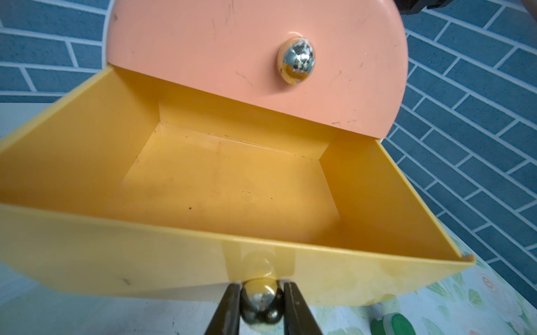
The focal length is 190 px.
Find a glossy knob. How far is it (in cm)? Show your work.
Pixel: (295, 59)
Opposite edges: (277, 66), (314, 53)
Span in pixels = sqrt((314 - 277)^2 + (66 - 53)^2) = 39 px
Actual span ≈ 2.2 cm
Depth = focal length * actual span / span in pixels = 190 * 2.2 / 39 = 10.7 cm
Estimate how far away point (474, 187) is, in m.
0.432
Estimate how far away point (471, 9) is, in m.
0.384
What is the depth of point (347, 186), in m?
0.187
